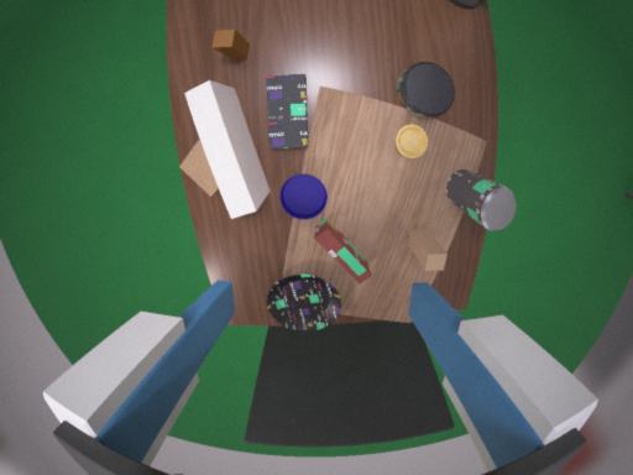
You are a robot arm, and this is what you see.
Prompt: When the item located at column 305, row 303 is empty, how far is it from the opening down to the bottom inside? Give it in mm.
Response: 16

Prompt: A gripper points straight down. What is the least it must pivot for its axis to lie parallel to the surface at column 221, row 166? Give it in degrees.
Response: 90

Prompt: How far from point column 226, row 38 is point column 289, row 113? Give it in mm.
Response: 141

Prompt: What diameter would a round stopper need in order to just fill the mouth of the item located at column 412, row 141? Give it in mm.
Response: 47

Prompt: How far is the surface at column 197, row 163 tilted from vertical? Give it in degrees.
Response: 90

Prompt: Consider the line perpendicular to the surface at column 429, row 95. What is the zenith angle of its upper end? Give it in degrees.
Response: 0

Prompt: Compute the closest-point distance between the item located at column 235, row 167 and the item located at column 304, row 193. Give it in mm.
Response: 19

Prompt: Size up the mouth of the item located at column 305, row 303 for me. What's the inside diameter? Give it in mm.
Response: 141

